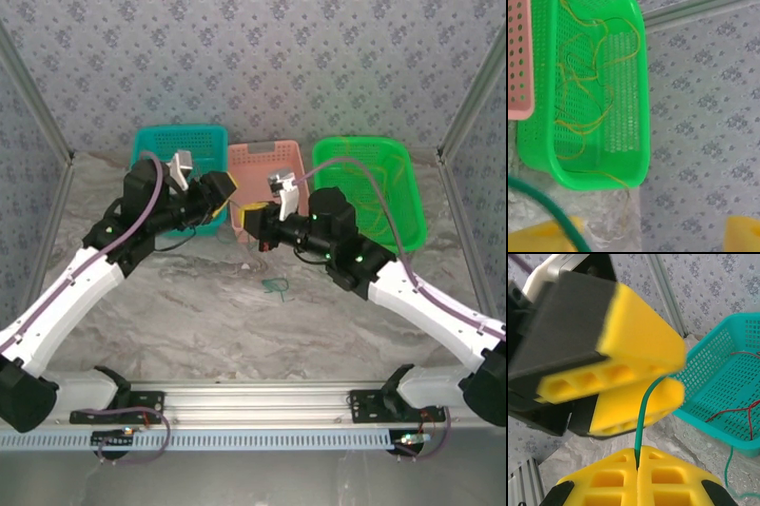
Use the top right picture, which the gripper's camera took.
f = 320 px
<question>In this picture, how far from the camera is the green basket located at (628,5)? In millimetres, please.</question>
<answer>628 mm</answer>
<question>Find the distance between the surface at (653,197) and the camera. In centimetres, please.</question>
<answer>82.0 cm</answer>
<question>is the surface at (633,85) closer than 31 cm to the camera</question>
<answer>nope</answer>
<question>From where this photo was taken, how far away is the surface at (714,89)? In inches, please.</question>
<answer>30.5 in</answer>
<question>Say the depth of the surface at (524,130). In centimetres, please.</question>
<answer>44.5 cm</answer>
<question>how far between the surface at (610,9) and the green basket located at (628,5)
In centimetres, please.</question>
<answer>3.7 cm</answer>
